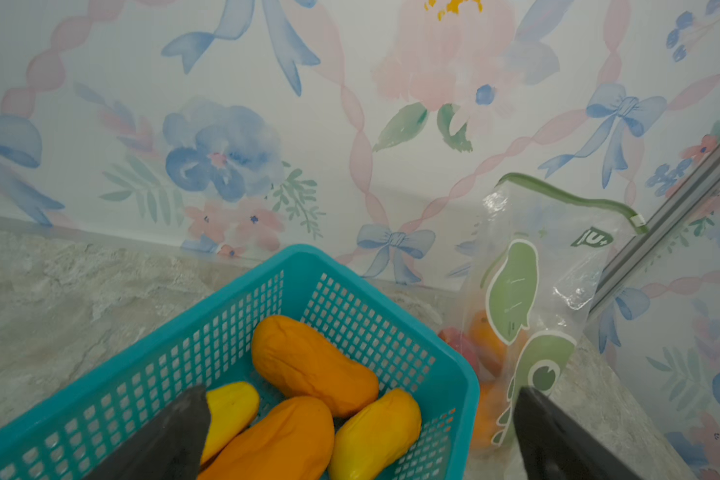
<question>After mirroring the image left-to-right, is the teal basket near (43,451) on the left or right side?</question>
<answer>right</answer>
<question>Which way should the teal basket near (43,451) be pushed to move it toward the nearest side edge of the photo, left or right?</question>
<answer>left</answer>
